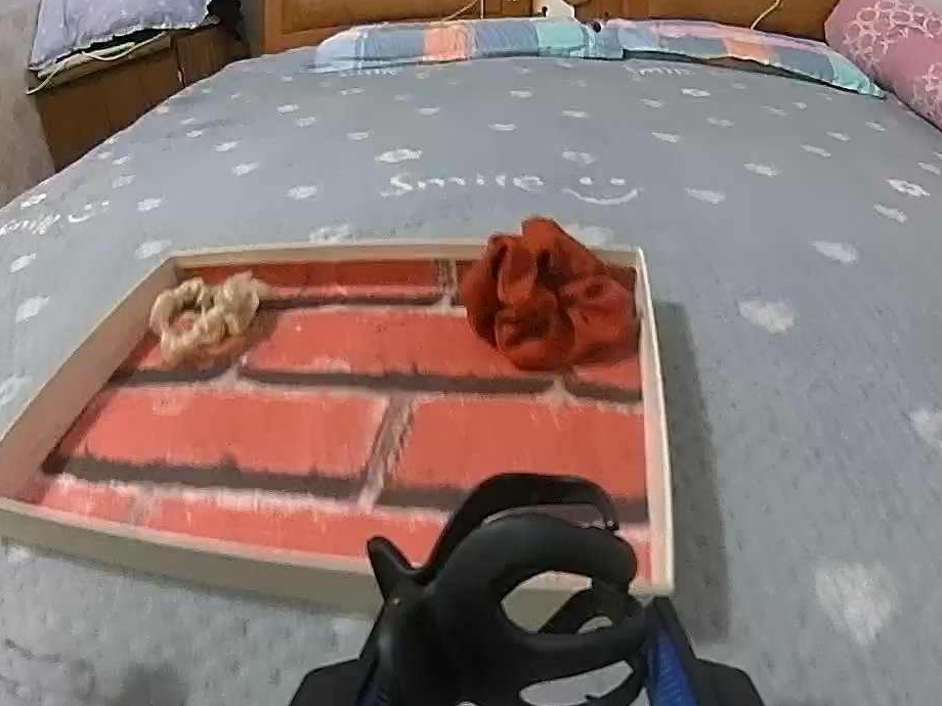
1. Which way along the image's horizontal axis does the brick-patterned tray at (251, 466) need to go to meet the red scrunchie? Reply with left or right. Return JSON.
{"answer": "right"}
2. Would a finger opening of 17 cm be wide enough for the red scrunchie? Return JSON.
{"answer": true}
3. Tell me whether the brick-patterned tray at (251, 466) needs to go down or up in the image to reach the red scrunchie. Return JSON.
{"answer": "up"}
